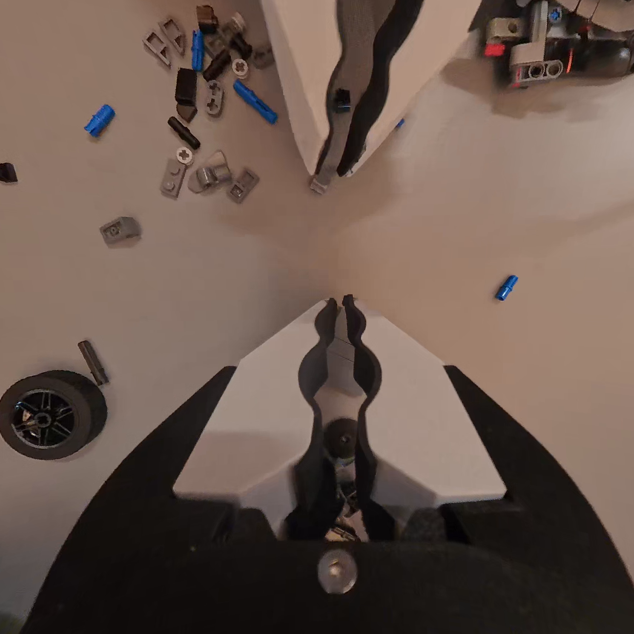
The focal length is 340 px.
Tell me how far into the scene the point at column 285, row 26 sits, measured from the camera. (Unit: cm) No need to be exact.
approx. 10 cm
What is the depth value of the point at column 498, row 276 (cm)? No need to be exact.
approx. 19 cm
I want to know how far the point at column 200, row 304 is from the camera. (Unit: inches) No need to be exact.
approx. 7 in
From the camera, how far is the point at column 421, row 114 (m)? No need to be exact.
approx. 0.18 m
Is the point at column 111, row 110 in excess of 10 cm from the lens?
yes
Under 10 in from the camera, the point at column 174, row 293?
yes
